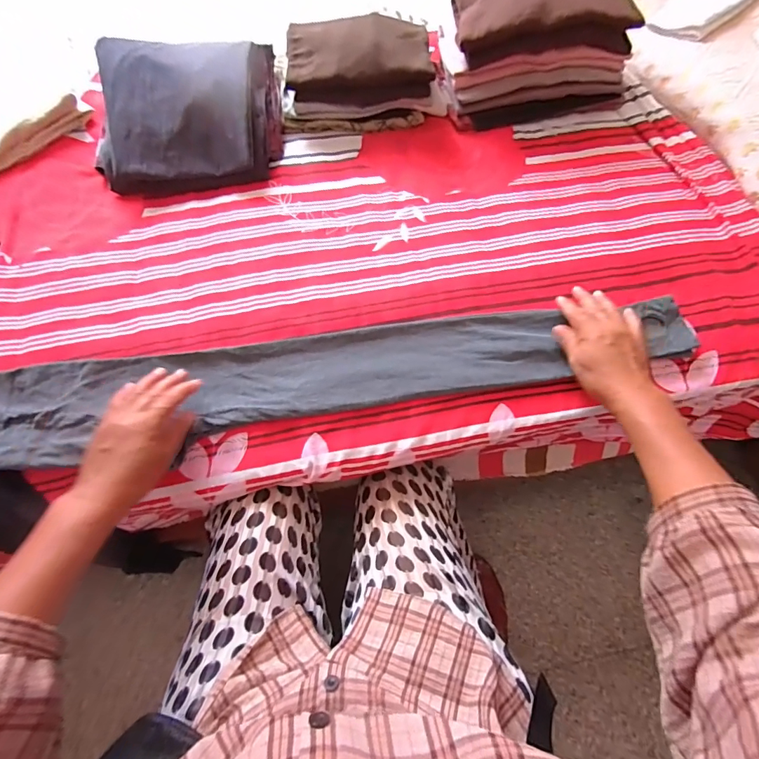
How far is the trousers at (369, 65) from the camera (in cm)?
67.5
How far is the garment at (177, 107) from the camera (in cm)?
65.3
